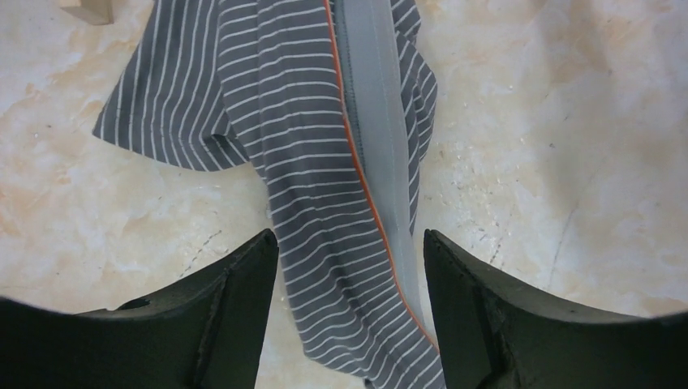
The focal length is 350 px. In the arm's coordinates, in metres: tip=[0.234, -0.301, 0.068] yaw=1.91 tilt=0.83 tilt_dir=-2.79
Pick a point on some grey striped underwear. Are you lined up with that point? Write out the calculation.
Grey striped underwear: at (285, 85)
Going straight down, the gripper lands at: (350, 231)
Offset right in the picture ≈ -0.031 m
Offset up in the picture ≈ 0.069 m
Picture right, in the arm's axes = (cos(yaw), sin(yaw)) = (cos(1.91), sin(1.91)) = (-0.333, 0.943)
Picture up, in the arm's axes = (-sin(yaw), cos(yaw)) = (-0.943, -0.333)
Move = offset right × picture right + offset up × picture up = -0.031 × (-0.333, 0.943) + 0.069 × (-0.943, -0.333) = (-0.055, -0.052) m
New position = tip + move = (0.234, -0.301) + (-0.055, -0.052) = (0.179, -0.353) m
Distance to move = √((-0.055)² + (-0.052)²) = 0.076 m
Lined up (within 0.02 m)? 0.076 ≥ 0.02, so no
